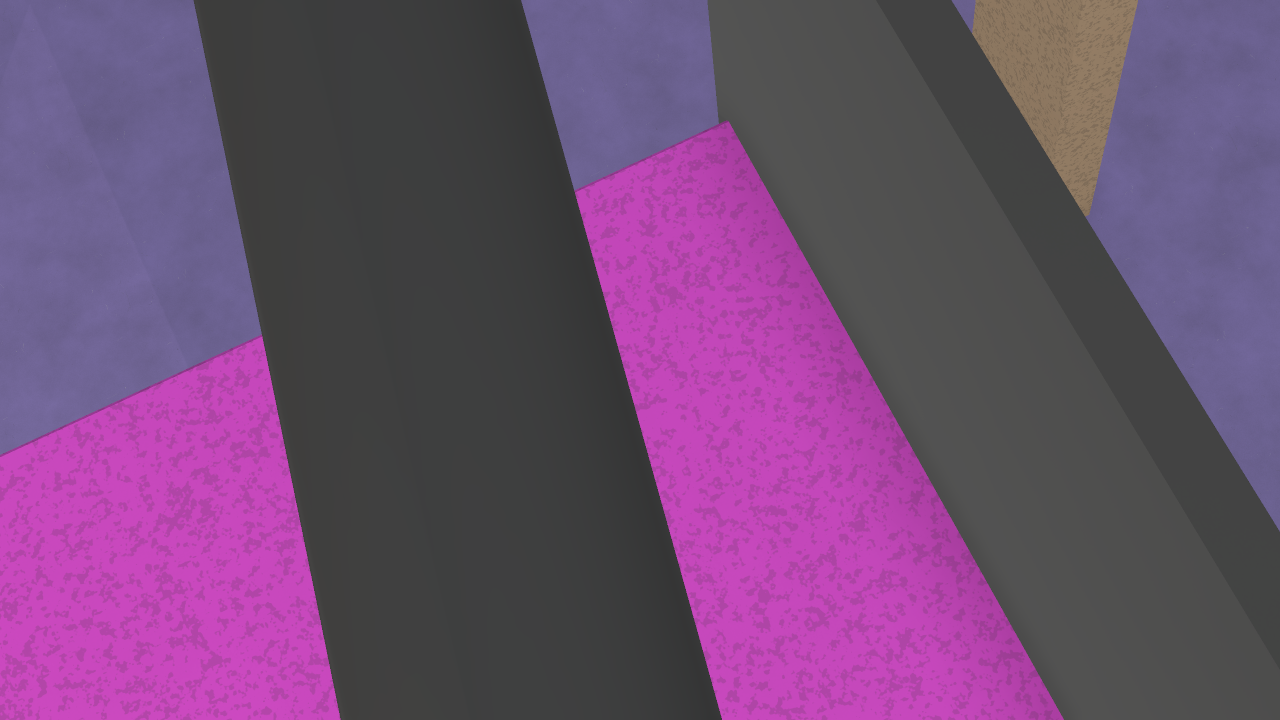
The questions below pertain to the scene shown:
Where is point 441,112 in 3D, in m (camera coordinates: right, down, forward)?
(-0.035, -0.043, 0.421)

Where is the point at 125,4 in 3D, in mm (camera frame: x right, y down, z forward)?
(-467, -323, 2192)

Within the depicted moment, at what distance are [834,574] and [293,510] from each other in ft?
0.73

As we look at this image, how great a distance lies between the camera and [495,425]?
0.39 meters

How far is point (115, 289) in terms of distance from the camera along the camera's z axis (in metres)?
2.08

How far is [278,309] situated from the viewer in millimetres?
419

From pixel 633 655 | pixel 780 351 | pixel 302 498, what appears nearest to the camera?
pixel 633 655

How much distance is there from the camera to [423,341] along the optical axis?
39.9 centimetres

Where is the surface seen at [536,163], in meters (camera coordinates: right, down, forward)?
(-0.018, -0.035, 0.427)

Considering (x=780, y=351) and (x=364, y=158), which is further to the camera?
(x=780, y=351)

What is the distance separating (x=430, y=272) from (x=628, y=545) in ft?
0.19

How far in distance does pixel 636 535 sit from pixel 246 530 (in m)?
0.62

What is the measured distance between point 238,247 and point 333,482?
1.72m

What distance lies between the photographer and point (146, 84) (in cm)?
215.9

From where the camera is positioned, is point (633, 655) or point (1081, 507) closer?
point (633, 655)

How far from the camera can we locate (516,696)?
0.37 m

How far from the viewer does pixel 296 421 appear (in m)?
0.41

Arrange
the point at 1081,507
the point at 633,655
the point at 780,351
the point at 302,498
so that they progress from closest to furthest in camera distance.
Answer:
the point at 633,655
the point at 302,498
the point at 1081,507
the point at 780,351

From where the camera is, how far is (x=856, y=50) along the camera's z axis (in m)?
0.78

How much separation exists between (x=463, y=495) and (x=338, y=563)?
2.6cm

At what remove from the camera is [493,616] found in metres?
0.38

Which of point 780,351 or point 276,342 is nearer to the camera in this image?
point 276,342
